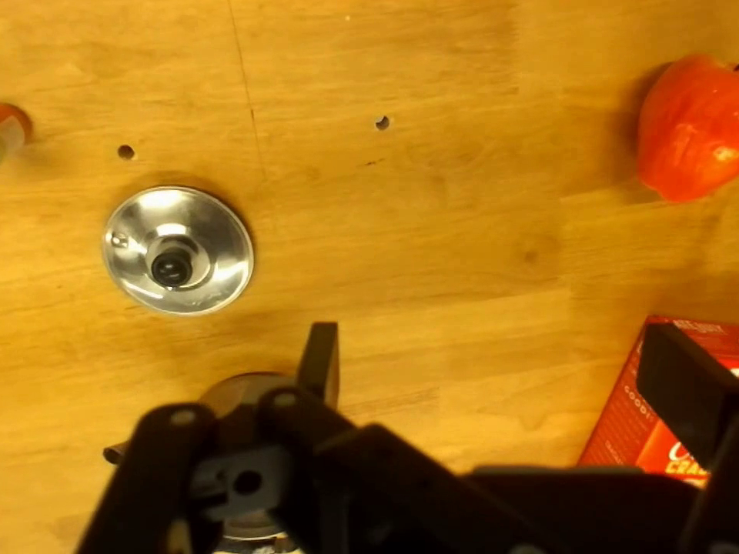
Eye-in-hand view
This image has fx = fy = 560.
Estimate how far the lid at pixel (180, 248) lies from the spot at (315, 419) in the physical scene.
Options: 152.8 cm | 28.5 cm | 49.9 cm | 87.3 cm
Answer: 28.5 cm
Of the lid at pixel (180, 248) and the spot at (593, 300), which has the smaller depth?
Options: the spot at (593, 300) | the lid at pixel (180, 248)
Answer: the lid at pixel (180, 248)
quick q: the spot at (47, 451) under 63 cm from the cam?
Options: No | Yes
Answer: Yes
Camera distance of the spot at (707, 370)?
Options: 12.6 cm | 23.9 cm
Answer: 12.6 cm
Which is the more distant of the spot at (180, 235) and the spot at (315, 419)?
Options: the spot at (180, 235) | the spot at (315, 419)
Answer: the spot at (180, 235)
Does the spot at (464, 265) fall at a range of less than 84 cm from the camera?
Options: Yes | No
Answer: Yes
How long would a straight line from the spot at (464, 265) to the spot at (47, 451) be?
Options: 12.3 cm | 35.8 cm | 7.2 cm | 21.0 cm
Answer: 35.8 cm
